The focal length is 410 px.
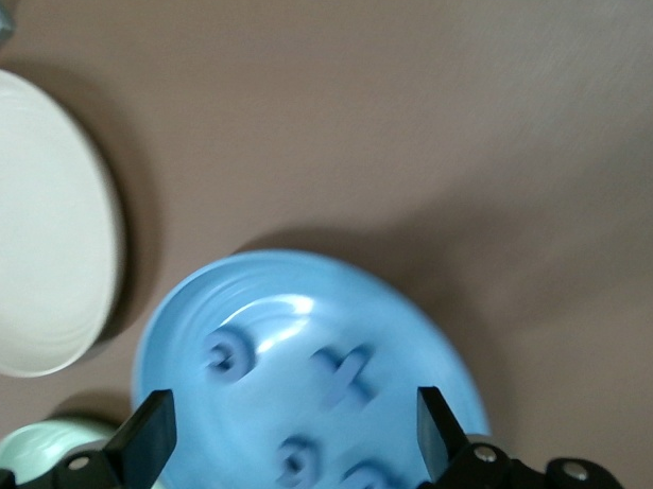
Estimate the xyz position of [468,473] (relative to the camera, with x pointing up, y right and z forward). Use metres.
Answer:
(-0.054, 0.034, 0.097)

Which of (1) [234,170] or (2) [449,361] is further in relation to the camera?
(1) [234,170]

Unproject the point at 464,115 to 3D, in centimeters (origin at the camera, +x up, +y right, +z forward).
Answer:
(5.8, 6.2, 18.3)

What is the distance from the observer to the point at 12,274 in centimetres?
28.5

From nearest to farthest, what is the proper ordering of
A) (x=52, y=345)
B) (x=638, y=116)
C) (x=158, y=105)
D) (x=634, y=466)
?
(x=638, y=116) → (x=634, y=466) → (x=158, y=105) → (x=52, y=345)

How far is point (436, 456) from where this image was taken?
0.12m

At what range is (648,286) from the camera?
17.2 cm

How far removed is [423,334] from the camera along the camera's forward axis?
0.19 metres

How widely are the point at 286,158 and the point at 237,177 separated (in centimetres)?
3.1

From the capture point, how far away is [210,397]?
0.24 m

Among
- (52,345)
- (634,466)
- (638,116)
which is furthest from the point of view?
(52,345)

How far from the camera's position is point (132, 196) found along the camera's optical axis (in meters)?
0.25

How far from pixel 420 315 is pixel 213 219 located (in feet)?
0.41

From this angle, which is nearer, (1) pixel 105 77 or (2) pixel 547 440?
(2) pixel 547 440

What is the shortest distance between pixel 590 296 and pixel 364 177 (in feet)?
0.38

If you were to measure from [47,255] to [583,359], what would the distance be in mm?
318

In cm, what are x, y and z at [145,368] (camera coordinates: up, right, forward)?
(-7.0, -10.2, 23.1)

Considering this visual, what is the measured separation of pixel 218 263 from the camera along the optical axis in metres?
0.20

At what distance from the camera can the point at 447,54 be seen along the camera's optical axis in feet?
0.59

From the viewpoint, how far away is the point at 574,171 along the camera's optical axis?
0.17 m

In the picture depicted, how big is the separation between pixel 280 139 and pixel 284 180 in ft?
0.07

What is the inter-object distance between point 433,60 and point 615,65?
7.1 cm

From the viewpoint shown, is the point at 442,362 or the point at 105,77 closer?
the point at 442,362
